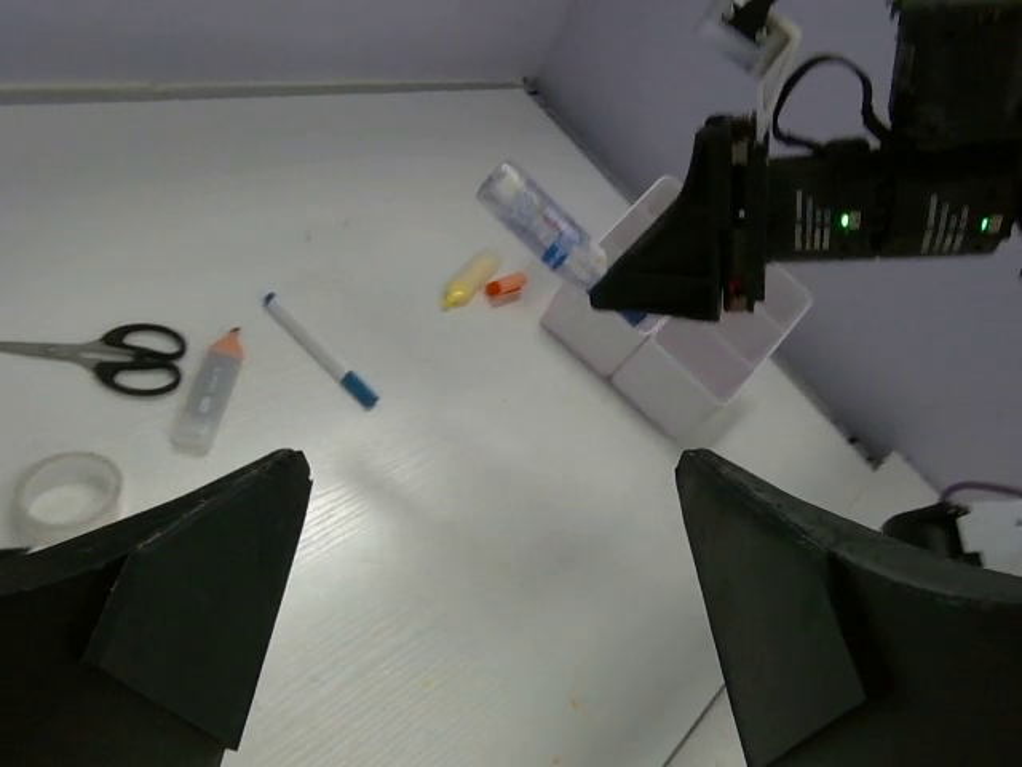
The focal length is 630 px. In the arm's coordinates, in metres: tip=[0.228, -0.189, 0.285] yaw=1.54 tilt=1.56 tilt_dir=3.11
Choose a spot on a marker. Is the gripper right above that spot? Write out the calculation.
Marker: at (353, 384)
Going straight down, the gripper lands at: (310, 704)
Error right in the picture ≈ -0.012 m, ignoring height (the point only appears right of the landing spot because of the viewpoint)
Error up in the picture ≈ 0.223 m
Picture right, in the arm's axes = (cos(yaw), sin(yaw)) = (cos(1.54), sin(1.54)) = (0.031, 1.000)
Picture up, in the arm's axes = (-sin(yaw), cos(yaw)) = (-1.000, 0.031)
Move = error right × picture right + error up × picture up = -0.012 × (0.031, 1.000) + 0.223 × (-1.000, 0.031) = (-0.223, -0.005) m
Goal = tip + move = (0.228, -0.189) + (-0.223, -0.005) = (0.005, -0.194) m
Distance to move = √((-0.223)² + (-0.005)²) = 0.223 m
Lined up (within 0.02 m)? 0.223 ≥ 0.02, so no
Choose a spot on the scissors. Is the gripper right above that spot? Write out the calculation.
Scissors: at (112, 355)
Going straight down, the gripper lands at: (310, 704)
Error right in the picture ≈ -0.170 m
Error up in the picture ≈ 0.196 m
Picture right, in the arm's axes = (cos(yaw), sin(yaw)) = (cos(1.54), sin(1.54)) = (0.031, 1.000)
Picture up, in the arm's axes = (-sin(yaw), cos(yaw)) = (-1.000, 0.031)
Move = error right × picture right + error up × picture up = -0.170 × (0.031, 1.000) + 0.196 × (-1.000, 0.031) = (-0.201, -0.164) m
Goal = tip + move = (0.228, -0.189) + (-0.201, -0.164) = (0.027, -0.353) m
Distance to move = √((-0.201)² + (-0.164)²) = 0.259 m
Lined up (within 0.02 m)? 0.259 ≥ 0.02, so no
